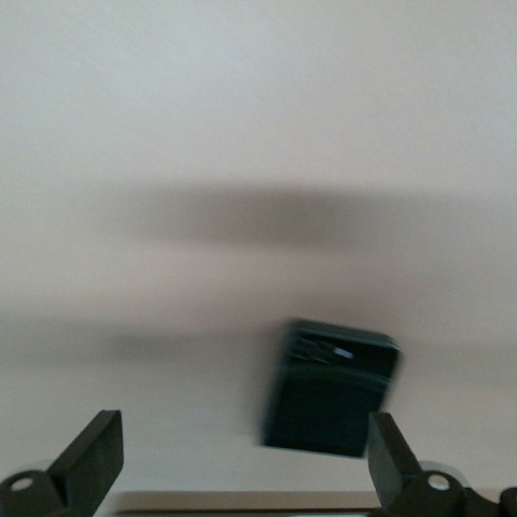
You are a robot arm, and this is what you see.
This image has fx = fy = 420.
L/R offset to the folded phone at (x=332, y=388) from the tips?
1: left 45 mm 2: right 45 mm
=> 2
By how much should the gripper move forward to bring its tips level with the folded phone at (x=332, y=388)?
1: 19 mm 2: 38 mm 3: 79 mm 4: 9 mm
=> 3
